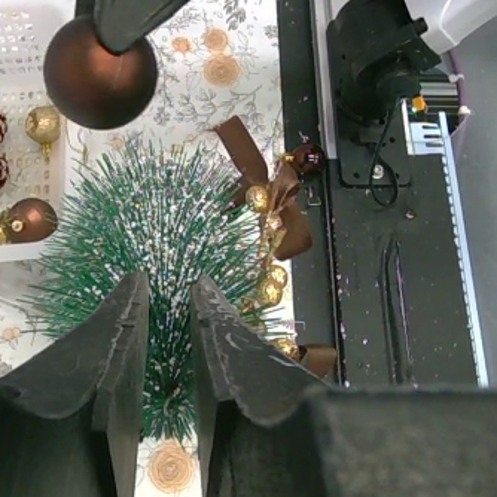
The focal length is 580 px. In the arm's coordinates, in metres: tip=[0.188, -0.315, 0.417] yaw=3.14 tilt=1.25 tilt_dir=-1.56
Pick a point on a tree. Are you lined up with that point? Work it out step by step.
Tree: pixel (159, 225)
Spot straight below the gripper: (185, 405)
Offset right in the picture ≈ -0.005 m
Offset up in the picture ≈ 0.033 m
Picture right, in the arm's axes = (cos(yaw), sin(yaw)) = (cos(3.14), sin(3.14)) = (-1.000, 0.002)
Picture up, in the arm's axes = (-sin(yaw), cos(yaw)) = (-0.002, -1.000)
Move = offset right * picture right + offset up * picture up = -0.005 * (-1.000, 0.002) + 0.033 * (-0.002, -1.000) = (0.005, -0.033) m
New position = tip + move = (0.188, -0.315) + (0.005, -0.033) = (0.193, -0.348) m
Length of the move = sqrt(0.005^2 + (-0.033)^2) = 0.033 m
Lined up (within 0.02 m)? 0.033 >= 0.02, so no
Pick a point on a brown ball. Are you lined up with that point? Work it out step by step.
Brown ball: pixel (100, 70)
Spot straight below the gripper: (185, 405)
Offset right in the picture ≈ -0.028 m
Offset up in the picture ≈ 0.096 m
Picture right, in the arm's axes = (cos(yaw), sin(yaw)) = (cos(3.14), sin(3.14)) = (-1.000, 0.002)
Picture up, in the arm's axes = (-sin(yaw), cos(yaw)) = (-0.002, -1.000)
Move = offset right * picture right + offset up * picture up = -0.028 * (-1.000, 0.002) + 0.096 * (-0.002, -1.000) = (0.028, -0.096) m
New position = tip + move = (0.188, -0.315) + (0.028, -0.096) = (0.216, -0.411) m
Length of the move = sqrt(0.028^2 + (-0.096)^2) = 0.100 m
Lined up (within 0.02 m)? 0.100 >= 0.02, so no
